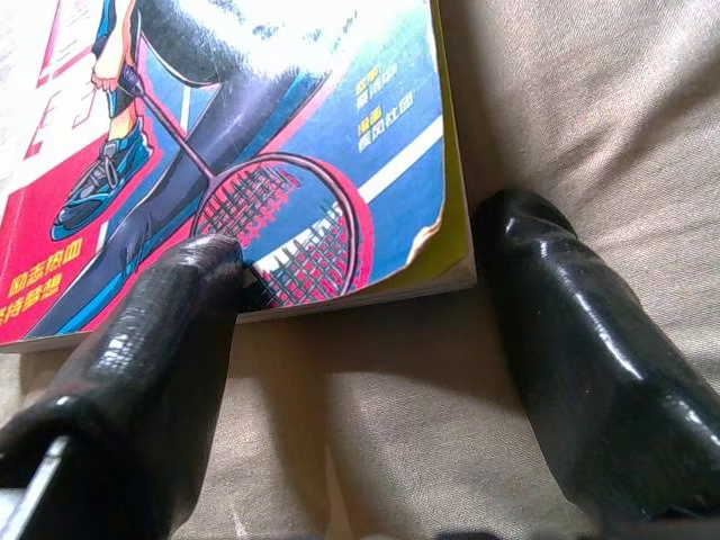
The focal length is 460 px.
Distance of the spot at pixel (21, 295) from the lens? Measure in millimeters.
132 mm
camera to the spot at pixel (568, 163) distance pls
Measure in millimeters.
91 mm
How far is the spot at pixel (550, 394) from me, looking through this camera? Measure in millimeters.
69 mm
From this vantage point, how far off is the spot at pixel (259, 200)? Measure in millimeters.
101 mm
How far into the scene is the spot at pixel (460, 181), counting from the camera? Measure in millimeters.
78 mm
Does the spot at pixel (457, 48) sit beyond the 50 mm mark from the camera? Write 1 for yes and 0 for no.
1
